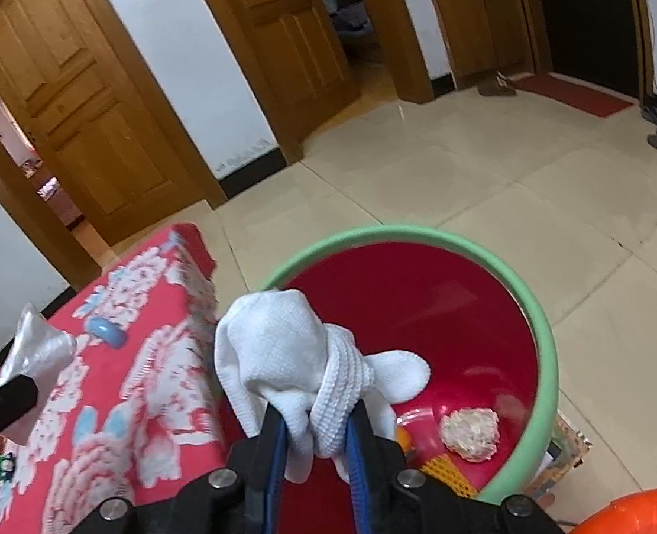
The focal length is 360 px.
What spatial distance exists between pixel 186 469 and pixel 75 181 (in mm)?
2232

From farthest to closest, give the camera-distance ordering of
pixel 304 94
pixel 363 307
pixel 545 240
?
1. pixel 304 94
2. pixel 545 240
3. pixel 363 307

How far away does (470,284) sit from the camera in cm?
25.7

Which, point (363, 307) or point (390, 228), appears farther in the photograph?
point (363, 307)

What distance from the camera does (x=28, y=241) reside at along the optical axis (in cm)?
139.6

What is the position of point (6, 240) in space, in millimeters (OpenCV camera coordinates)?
(-1650, -216, 1327)

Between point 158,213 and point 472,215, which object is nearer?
point 472,215

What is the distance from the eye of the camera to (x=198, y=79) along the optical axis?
1.445 meters

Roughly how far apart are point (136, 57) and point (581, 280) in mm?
1844

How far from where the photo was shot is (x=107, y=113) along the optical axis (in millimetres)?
1545

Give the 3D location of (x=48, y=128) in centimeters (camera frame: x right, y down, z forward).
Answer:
(-155.8, -86.7, 150.3)

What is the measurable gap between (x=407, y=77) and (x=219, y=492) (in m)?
2.298

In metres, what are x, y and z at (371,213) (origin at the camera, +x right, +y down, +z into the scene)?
(0.153, -0.193, 1.284)

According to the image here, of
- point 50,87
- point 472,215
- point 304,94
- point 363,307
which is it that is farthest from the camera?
point 304,94

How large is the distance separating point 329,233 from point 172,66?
42.11 inches

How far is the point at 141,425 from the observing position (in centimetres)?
20.3

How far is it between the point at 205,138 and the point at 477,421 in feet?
5.479

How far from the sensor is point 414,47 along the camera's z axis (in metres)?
1.766

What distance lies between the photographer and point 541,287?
0.809 meters

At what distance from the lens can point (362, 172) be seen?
153.5 centimetres

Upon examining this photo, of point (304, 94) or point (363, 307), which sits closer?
point (363, 307)

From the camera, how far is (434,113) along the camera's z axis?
180.4 centimetres

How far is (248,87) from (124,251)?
1160 millimetres
